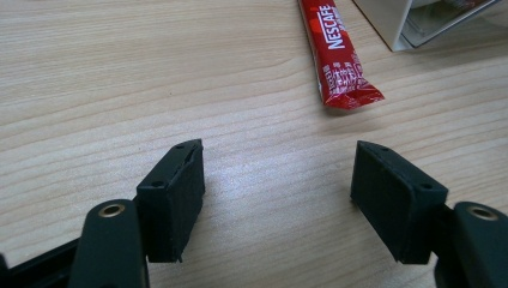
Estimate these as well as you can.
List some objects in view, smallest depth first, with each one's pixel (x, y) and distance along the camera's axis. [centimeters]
- red coffee sachet: [342, 83], 12.2 cm
- white box: [401, 24], 14.4 cm

